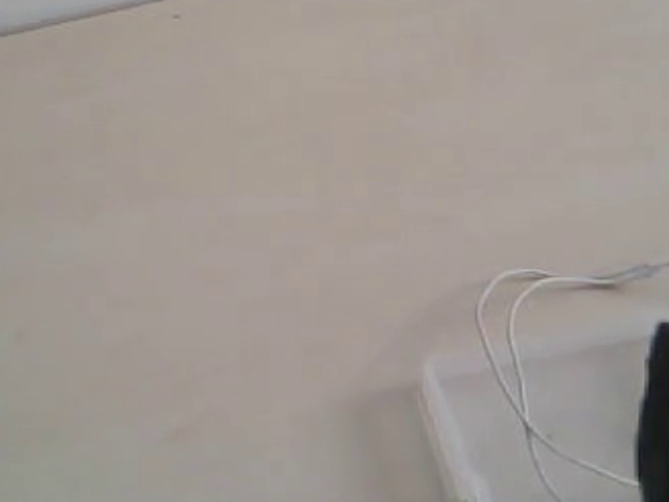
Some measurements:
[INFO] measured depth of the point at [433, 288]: 15.6 in
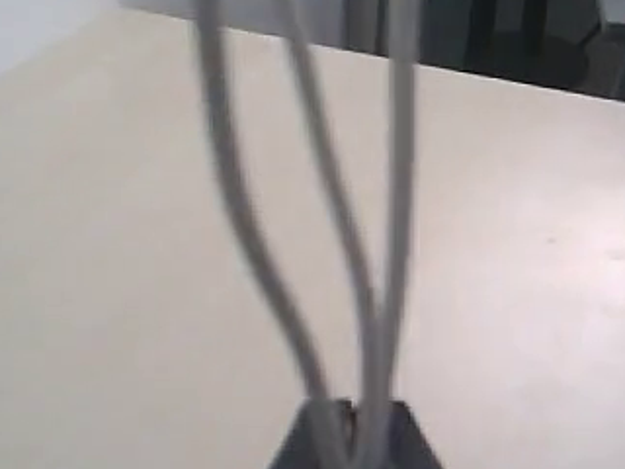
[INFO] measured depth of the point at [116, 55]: 29.1 in
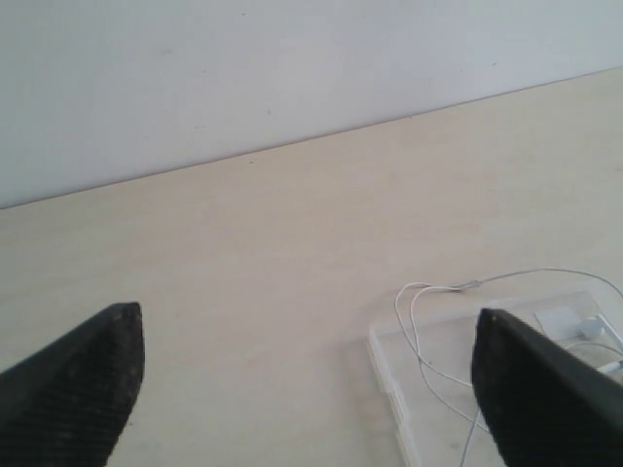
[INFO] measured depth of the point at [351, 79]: 18.5 in
